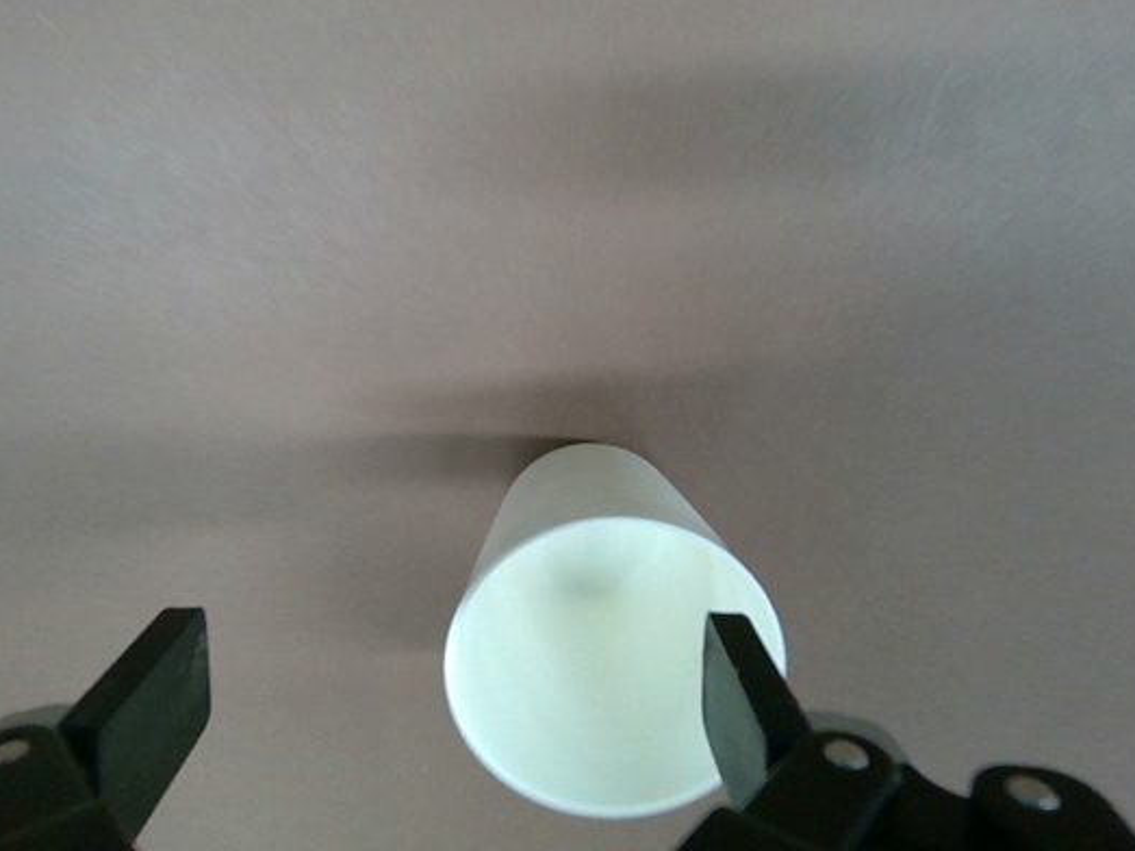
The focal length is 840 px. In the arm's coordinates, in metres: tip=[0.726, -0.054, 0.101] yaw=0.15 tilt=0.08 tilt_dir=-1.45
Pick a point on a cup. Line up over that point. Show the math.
Cup: pixel (600, 578)
Where the gripper would land: (462, 596)
Gap right in the picture ≈ 0.039 m
Gap up in the picture ≈ -0.032 m (as if seen from straight overhead; perspective puts the point's pixel above the landing spot)
Picture right, in the arm's axes = (cos(yaw), sin(yaw)) = (cos(0.15), sin(0.15)) = (0.989, 0.149)
Picture up, in the arm's axes = (-sin(yaw), cos(yaw)) = (-0.149, 0.989)
Move = gap right * picture right + gap up * picture up = 0.039 * (0.989, 0.149) + (-0.032) * (-0.149, 0.989) = (0.043, -0.026) m
Goal = tip + move = (0.726, -0.054) + (0.043, -0.026) = (0.769, -0.080) m
Distance to move = sqrt(0.043^2 + (-0.026)^2) = 0.050 m
Lined up before moving (within 0.02 m)? 0.050 >= 0.02, so no
